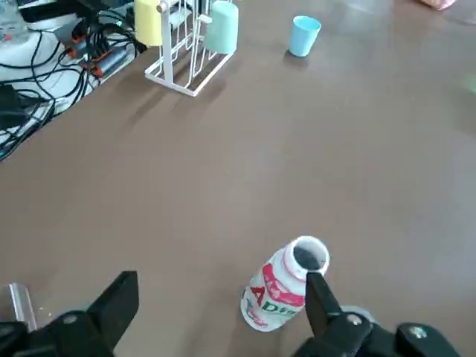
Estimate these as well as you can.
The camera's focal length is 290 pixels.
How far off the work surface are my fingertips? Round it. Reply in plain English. The tips are 0.27 metres up.
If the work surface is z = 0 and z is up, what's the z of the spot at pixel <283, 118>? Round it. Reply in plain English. Its height is 0.00 metres.
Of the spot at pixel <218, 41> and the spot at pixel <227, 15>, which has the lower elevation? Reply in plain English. The spot at pixel <218, 41> is lower.
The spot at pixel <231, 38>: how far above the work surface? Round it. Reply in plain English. Its height is 0.11 metres.
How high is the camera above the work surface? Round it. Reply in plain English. It's 0.43 metres up.
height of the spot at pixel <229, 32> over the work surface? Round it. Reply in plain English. Its height is 0.12 metres.
